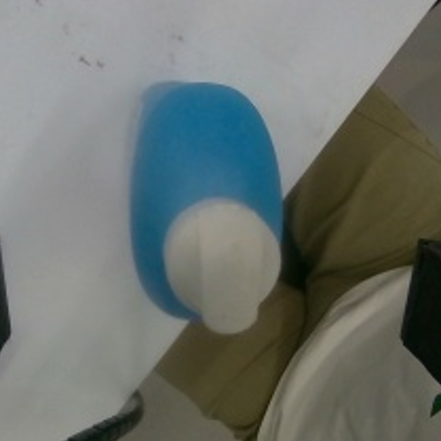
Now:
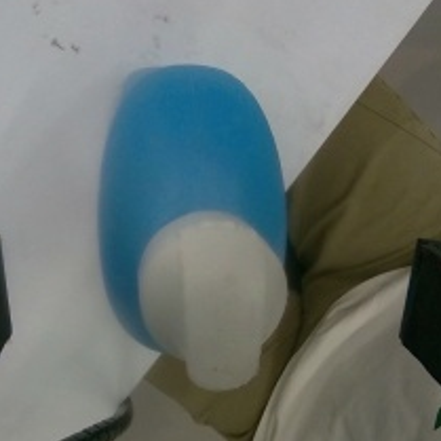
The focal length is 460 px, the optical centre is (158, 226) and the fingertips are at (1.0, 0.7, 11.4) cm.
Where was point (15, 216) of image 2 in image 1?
[47, 210]
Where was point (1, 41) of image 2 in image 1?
[35, 57]
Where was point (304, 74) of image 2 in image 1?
[304, 87]
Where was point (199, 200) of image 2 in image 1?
[212, 189]
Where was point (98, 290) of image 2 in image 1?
[126, 267]
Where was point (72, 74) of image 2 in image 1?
[98, 87]
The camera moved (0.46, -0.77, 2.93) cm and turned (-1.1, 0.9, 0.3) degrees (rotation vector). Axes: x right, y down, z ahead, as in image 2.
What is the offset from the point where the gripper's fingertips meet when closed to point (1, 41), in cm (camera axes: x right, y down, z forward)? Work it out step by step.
In image 1: (35, 57)
Lens distortion: small
Corrected for the turn = (35, 57) rotated by (1.1, -0.9, -0.3) degrees = (25, 47)
Parallax in x = 25 - 1 = 24 px
Pixels from centre = 25 - 158 = -133 px
Depth = (focal length * move right - pixels from centre * move ahead) / parallax = (460 * 0.46 - (-133) * 2.93) / 24 = (211.6 - (-389.69)) / 24 = 601.29 / 24 = 25.1 cm
Right of the camera: about -8.7 cm
Down from the camera: about -10.2 cm
From the fingertips = (right, down, depth) - fingertips = (-8.7, -10.2, 25.1) - (1.0, 0.7, 11.4) = (-9.7, -10.9, 13.7) cm
Would the fingertips close on that exact spot? no
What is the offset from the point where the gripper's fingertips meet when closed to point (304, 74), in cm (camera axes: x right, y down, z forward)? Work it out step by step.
In image 1: (304, 87)
Lens distortion: small
Corrected for the turn = (304, 87) rotated by (1.1, -0.9, -0.3) degrees = (296, 77)
Parallax in x = 296 - 304 = -8 px, too small to triangulate
Depth: about 26.4 cm
Right of the camera = (x - centre x) * depth / focal length = (304 - 158) * 26.4 / 460 = 8.4 cm
Down from the camera = (y - centre y) * depth / focal length = (74 - 226) * 26.4 / 460 = -8.7 cm
From the fingertips = (right, down, depth) - fingertips = (8.4, -8.7, 26.4) - (1.0, 0.7, 11.4) = (7.4, -9.4, 15.0) cm
Would the fingertips close on that exact spot? no
